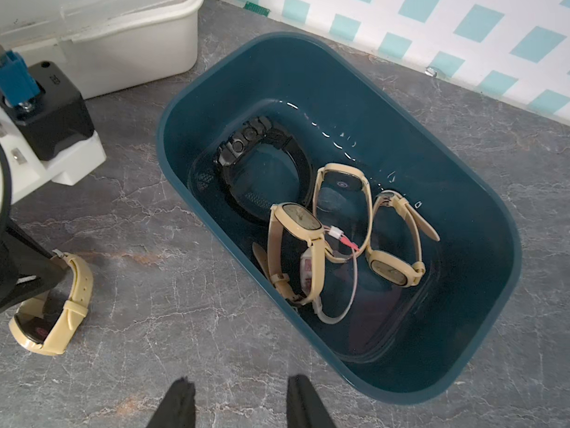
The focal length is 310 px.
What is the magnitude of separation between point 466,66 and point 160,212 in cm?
36.7

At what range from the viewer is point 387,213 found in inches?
11.57

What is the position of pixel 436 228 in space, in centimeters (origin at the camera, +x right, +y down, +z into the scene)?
(12.4, 1.2, 28.6)

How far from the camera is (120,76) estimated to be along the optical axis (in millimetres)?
265

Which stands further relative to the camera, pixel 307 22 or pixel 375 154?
pixel 307 22

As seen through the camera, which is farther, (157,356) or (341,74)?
(341,74)

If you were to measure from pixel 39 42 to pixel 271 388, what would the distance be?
0.285 meters

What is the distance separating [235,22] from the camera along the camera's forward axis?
342 mm

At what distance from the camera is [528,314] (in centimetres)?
29.5

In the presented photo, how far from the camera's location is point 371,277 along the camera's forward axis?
271mm

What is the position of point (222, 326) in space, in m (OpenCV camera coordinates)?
(-0.050, 0.081, 0.233)

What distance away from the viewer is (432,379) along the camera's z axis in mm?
193

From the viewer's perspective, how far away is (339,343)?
24.6cm

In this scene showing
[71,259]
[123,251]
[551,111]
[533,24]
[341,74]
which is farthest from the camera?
[551,111]

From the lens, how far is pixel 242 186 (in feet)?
0.901

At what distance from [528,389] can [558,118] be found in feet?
0.974

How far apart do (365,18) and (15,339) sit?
1.411 ft

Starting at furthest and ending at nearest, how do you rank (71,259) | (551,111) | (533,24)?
(551,111)
(533,24)
(71,259)

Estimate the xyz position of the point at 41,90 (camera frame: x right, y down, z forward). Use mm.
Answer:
(-116, -55, 135)

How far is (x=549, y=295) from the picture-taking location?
1.003 feet

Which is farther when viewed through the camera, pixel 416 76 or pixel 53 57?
pixel 416 76

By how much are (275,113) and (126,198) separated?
15.6 cm

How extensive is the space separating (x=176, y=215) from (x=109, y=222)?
55mm
